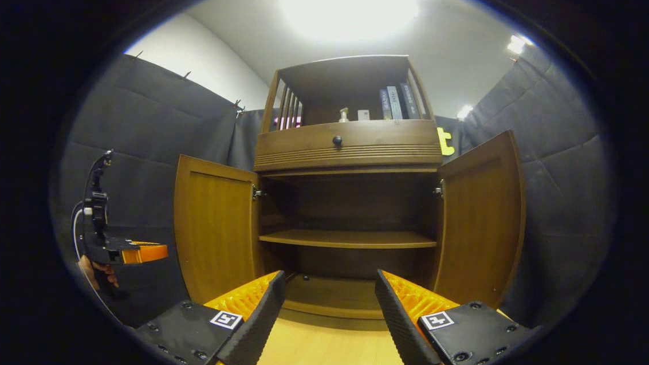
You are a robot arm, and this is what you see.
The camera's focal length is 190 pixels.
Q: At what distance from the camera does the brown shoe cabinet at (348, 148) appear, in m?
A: Around 0.49 m
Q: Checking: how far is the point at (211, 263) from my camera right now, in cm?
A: Around 35 cm
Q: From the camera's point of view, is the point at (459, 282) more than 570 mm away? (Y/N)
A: N
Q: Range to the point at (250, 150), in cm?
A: Around 133 cm
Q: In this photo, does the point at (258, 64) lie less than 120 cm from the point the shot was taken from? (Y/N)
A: N
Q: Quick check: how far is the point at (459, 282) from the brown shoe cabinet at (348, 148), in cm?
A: Around 46 cm
